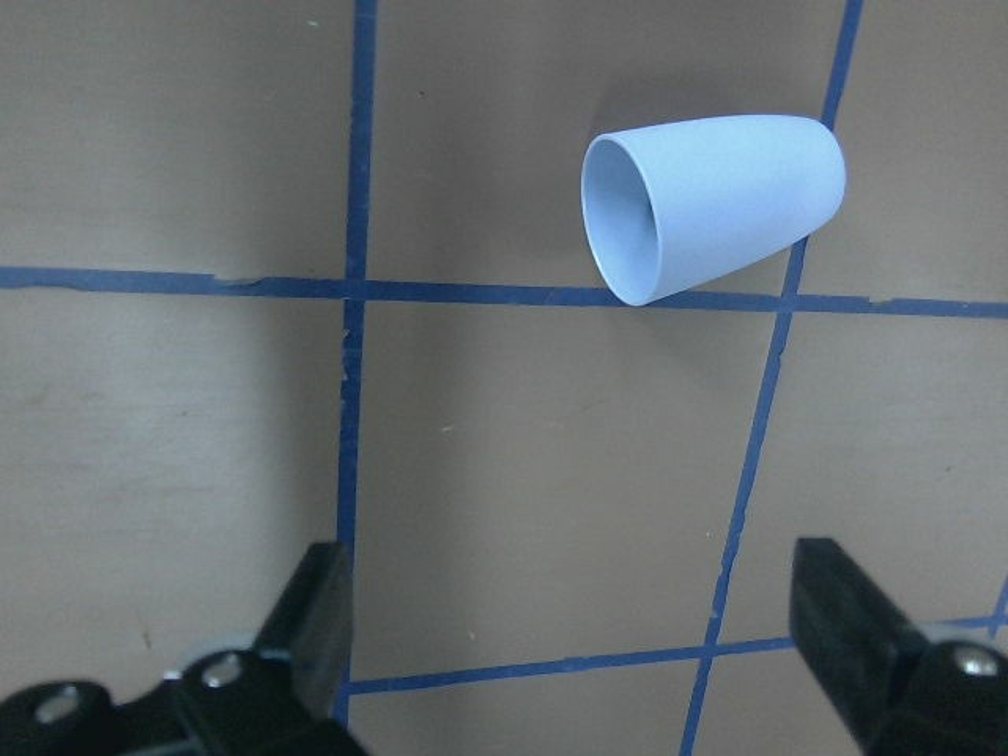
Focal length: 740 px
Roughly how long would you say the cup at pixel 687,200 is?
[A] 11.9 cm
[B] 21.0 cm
[A] 11.9 cm
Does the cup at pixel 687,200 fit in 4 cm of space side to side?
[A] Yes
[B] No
[B] No
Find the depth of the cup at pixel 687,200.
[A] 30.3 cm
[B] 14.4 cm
[A] 30.3 cm
